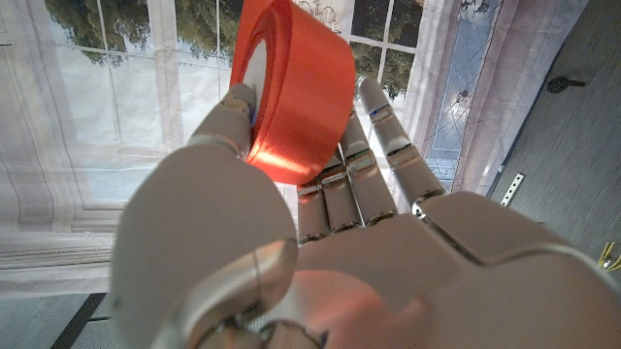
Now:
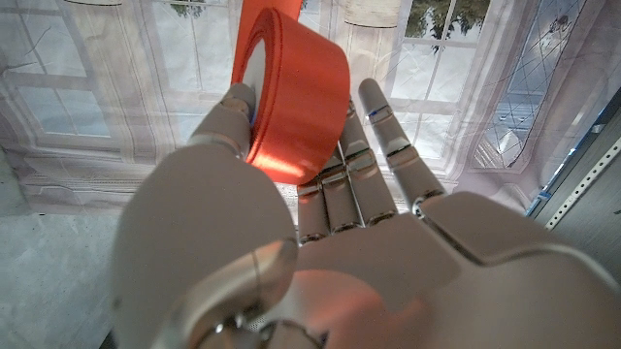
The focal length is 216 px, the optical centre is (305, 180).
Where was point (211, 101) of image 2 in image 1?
[133, 155]
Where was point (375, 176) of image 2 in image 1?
on the gripper
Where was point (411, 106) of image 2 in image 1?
hidden
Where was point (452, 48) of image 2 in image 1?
hidden
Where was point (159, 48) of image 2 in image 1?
[64, 96]
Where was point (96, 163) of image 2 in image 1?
out of view
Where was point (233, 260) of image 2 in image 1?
on the gripper
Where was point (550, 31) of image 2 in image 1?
[457, 101]
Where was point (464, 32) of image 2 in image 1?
[391, 98]
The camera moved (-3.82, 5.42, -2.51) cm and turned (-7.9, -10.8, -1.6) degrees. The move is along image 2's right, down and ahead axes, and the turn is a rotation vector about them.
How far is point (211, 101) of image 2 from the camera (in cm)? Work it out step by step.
Match in image 1: (133, 155)
Lens distortion: small, but non-square pixels can throw off triangulation
Estimated depth: about 53.1 cm
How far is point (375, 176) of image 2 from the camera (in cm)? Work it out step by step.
Match in image 1: it moves with the camera, so can't triangulate
Estimated depth: about 11.1 cm
